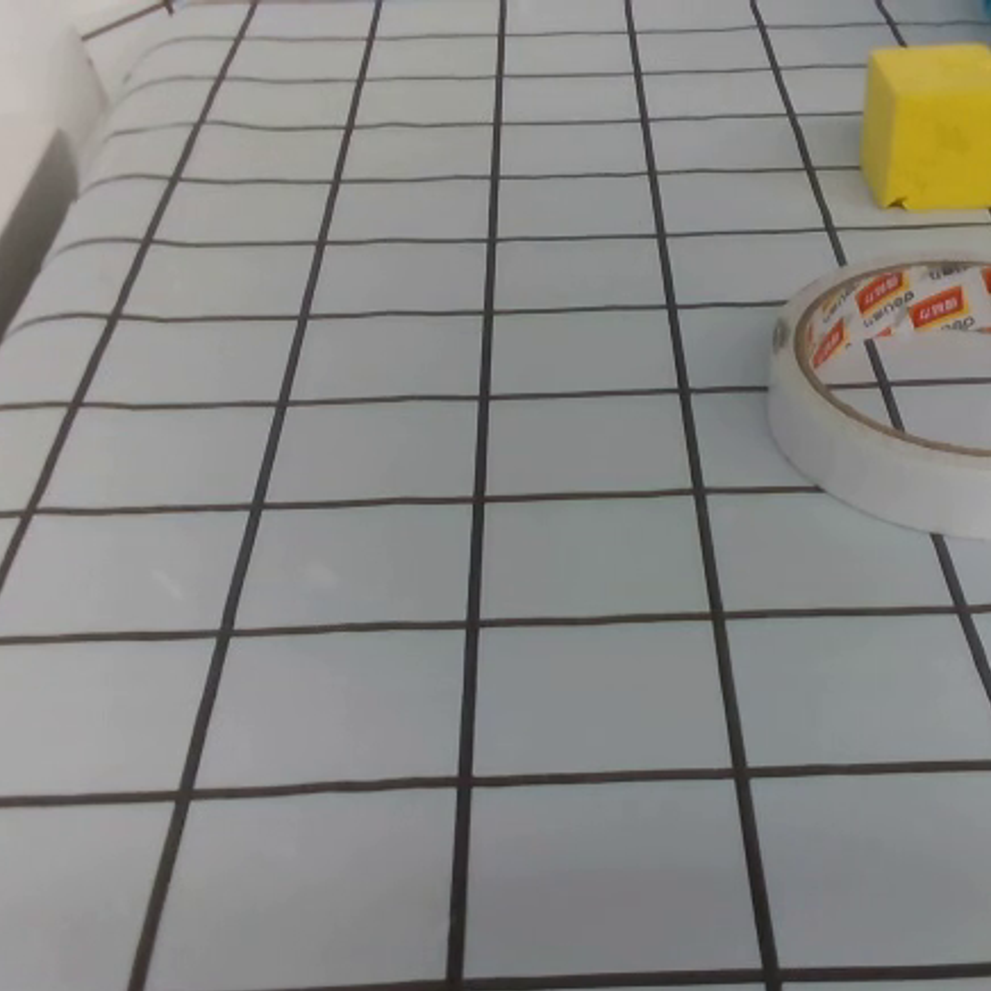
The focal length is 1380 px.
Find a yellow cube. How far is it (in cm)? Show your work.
Location: (939, 126)
Edges: (939, 46), (939, 210)
Size in pixels = 210 − 46 = 164 px
Physical size ≈ 4.9 cm
Depth = focal length × physical size / size in pixels = 1380 × 4.9 / 164 = 41.2 cm
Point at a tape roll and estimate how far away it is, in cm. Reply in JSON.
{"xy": [978, 392], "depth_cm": 34.6}
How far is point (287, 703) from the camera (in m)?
0.265
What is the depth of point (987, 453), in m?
0.294
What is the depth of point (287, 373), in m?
0.357
